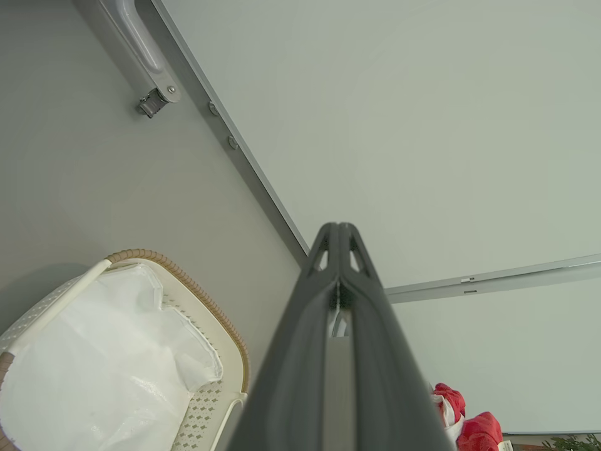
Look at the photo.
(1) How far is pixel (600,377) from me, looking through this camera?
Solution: 0.931 meters.
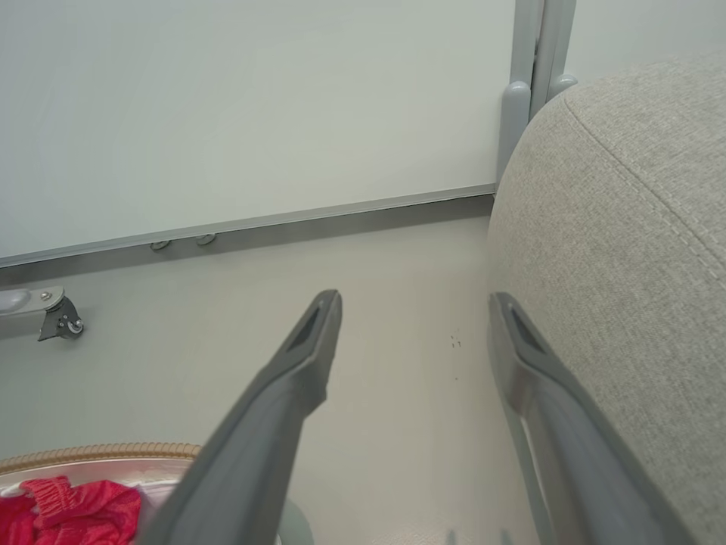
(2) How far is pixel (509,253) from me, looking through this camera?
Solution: 0.287 meters.
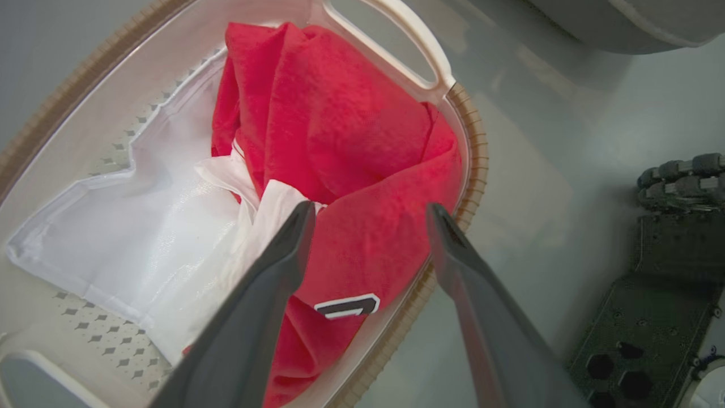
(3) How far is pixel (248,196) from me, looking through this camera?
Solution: 0.249 meters.
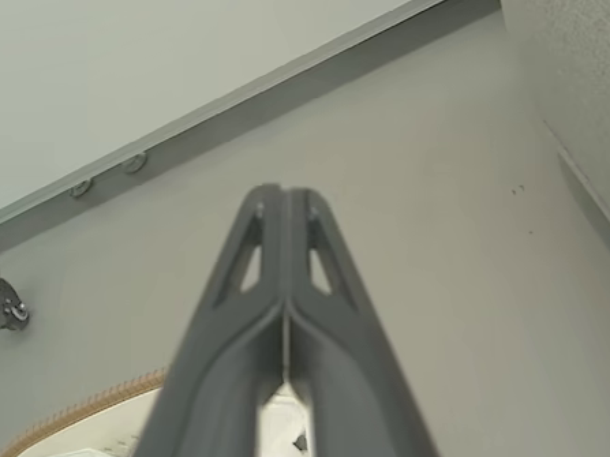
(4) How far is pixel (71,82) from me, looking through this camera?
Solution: 0.772 meters.
